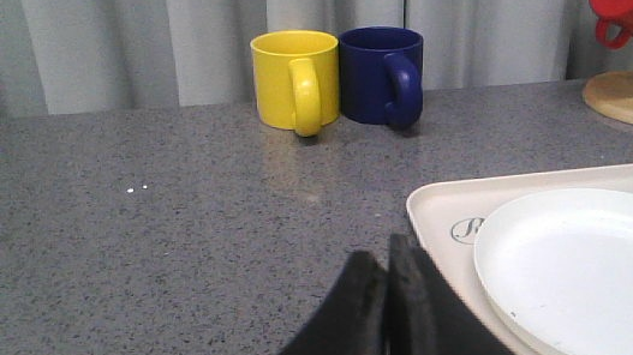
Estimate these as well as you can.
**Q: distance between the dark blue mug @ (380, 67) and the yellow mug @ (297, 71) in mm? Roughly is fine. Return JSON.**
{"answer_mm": 81}

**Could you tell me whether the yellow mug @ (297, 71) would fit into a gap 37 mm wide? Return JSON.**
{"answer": false}

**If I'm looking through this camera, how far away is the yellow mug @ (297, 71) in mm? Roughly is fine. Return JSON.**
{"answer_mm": 557}

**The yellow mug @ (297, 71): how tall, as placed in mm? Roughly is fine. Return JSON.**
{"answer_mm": 79}

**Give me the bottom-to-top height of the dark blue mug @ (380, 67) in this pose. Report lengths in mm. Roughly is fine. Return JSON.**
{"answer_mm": 81}

